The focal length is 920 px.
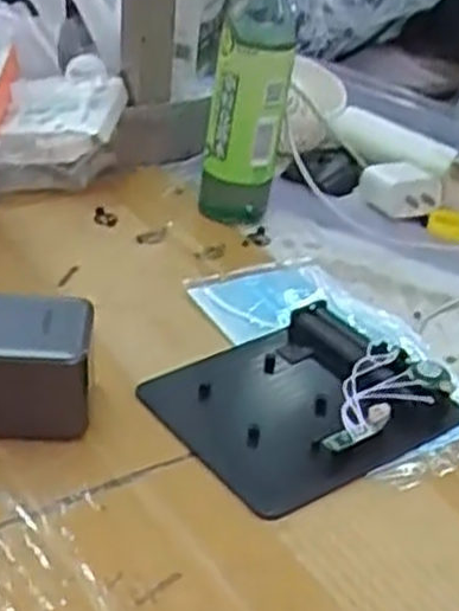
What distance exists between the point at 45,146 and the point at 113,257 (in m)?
0.10

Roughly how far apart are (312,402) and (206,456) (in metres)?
0.06

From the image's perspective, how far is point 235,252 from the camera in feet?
1.97

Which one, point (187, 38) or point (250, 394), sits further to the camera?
point (187, 38)

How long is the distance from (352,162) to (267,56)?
0.495 feet

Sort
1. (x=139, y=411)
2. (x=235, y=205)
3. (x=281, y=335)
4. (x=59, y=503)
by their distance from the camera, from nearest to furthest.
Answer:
1. (x=59, y=503)
2. (x=139, y=411)
3. (x=281, y=335)
4. (x=235, y=205)

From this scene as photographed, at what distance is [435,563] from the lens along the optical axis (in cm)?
38.4

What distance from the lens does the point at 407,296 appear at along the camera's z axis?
0.58m

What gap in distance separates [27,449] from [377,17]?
1.975 feet

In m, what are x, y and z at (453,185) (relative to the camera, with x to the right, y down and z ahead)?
(0.160, -0.086, 0.671)

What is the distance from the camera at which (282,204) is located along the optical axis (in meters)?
0.66

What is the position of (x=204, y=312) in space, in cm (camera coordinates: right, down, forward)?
(-1.5, 0.4, 52.9)

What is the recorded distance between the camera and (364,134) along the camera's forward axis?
2.426 ft

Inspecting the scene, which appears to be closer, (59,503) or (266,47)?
(59,503)

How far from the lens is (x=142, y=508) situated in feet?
1.32

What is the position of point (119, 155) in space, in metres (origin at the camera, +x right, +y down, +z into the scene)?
(-0.082, -0.111, 0.684)

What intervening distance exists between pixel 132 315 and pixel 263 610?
0.731ft

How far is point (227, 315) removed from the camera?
1.730 feet

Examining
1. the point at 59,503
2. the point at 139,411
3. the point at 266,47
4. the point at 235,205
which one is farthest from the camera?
the point at 235,205

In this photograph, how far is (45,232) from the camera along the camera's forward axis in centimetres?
59.7

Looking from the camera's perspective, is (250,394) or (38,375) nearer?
(38,375)

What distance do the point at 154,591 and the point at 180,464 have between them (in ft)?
0.26

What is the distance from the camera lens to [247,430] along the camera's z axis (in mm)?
444
